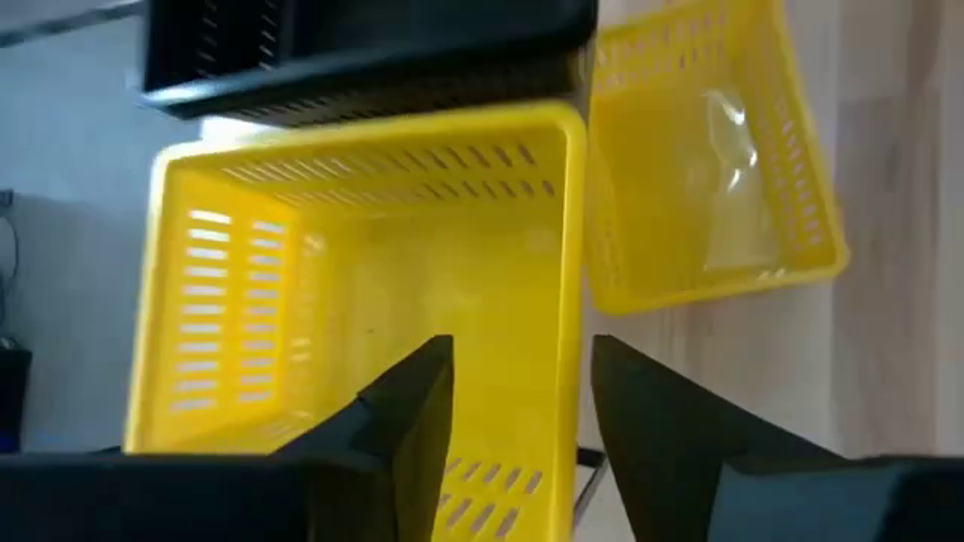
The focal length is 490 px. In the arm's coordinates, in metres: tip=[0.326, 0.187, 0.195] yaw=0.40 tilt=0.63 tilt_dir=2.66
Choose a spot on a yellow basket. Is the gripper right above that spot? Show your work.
Yellow basket: at (711, 47)
Spot straight below the gripper: (646, 342)
Error right in the image: about 0.047 m
Error up in the image: about 0.180 m
Image right, in the arm's axes = (cos(yaw), sin(yaw)) = (cos(0.40), sin(0.40)) = (0.921, 0.389)
Image up, in the arm's axes = (-sin(yaw), cos(yaw)) = (-0.389, 0.921)
Move = error right * image right + error up * image up = 0.047 * (0.921, 0.389) + 0.180 * (-0.389, 0.921) = (-0.027, 0.184) m
Goal = tip + move = (0.326, 0.187) + (-0.027, 0.184) = (0.299, 0.371) m
Distance to move = sqrt((-0.027)^2 + 0.184^2) = 0.186 m
Lined up (within 0.02 m)? 0.186 >= 0.02, so no
